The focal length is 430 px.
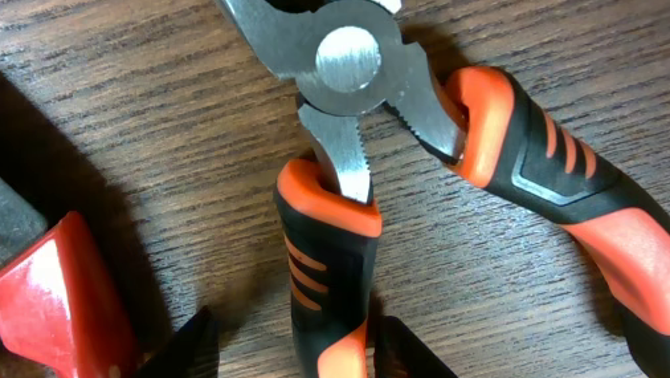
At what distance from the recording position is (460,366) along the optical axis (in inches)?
4.33

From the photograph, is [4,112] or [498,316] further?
[498,316]

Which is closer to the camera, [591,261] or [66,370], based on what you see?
[66,370]

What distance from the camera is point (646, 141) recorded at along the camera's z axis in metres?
0.090

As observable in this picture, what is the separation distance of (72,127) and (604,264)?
0.100 metres

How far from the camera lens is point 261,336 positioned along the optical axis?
0.097 m

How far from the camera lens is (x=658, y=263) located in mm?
79

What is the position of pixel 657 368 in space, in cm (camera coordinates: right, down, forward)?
(6.8, 3.8, 9.8)

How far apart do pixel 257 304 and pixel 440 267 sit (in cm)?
4.1

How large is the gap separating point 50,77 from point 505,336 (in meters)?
0.111

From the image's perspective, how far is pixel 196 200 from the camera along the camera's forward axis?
81 mm

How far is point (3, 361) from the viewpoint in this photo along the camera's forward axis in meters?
0.091

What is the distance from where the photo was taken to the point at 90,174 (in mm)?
75

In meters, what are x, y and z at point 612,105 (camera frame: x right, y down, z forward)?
(0.052, -0.016, 0.086)

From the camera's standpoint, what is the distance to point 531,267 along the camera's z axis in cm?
9.9

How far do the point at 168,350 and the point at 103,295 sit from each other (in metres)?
0.017

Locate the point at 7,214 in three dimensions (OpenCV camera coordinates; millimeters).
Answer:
(-54, 4, 65)

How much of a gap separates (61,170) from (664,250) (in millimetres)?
107

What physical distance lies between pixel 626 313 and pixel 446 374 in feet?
0.169

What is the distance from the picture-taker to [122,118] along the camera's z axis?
72mm

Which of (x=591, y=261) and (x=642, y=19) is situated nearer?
(x=642, y=19)
